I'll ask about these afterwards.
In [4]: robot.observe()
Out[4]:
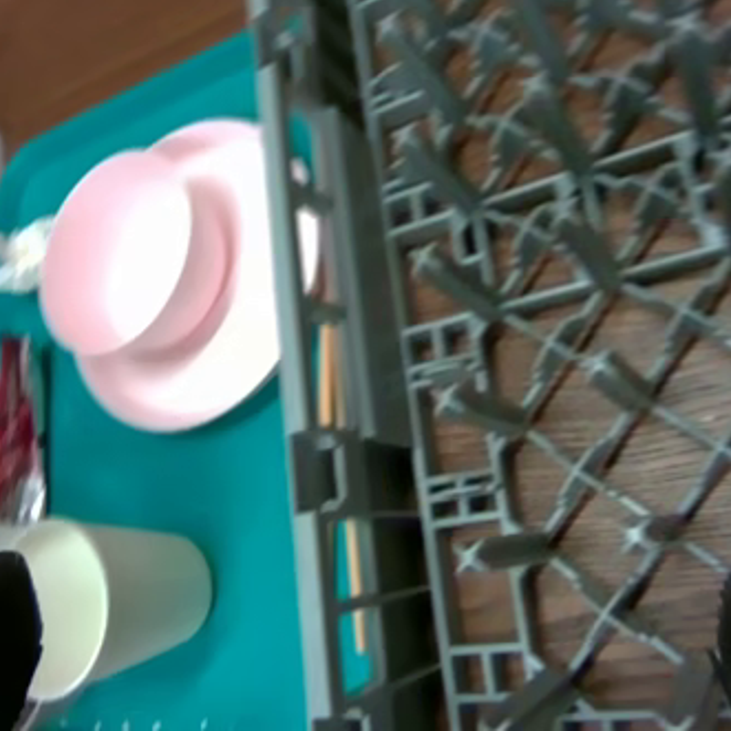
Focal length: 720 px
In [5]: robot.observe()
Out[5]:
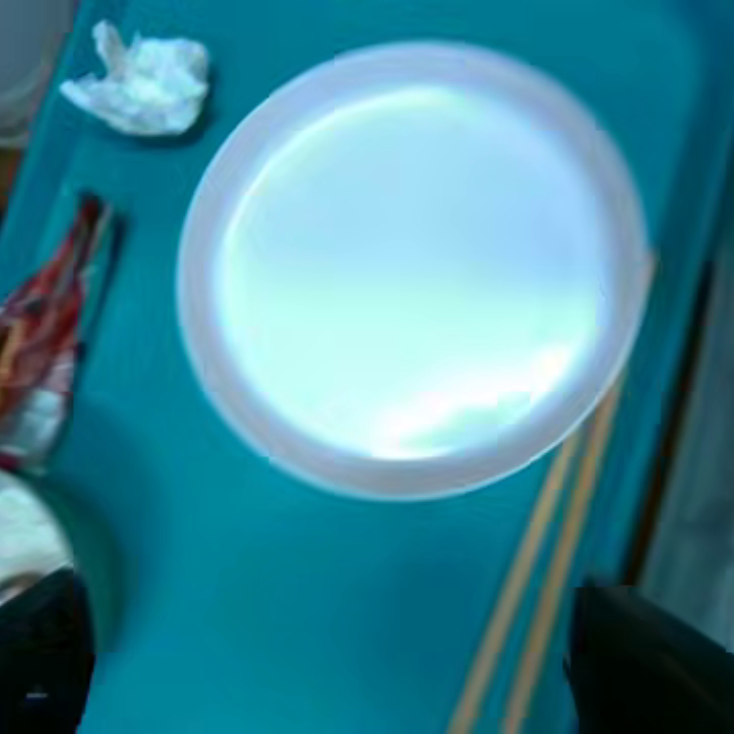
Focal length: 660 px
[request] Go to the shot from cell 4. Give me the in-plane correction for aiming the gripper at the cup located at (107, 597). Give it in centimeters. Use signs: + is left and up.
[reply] [+11.7, -16.2]
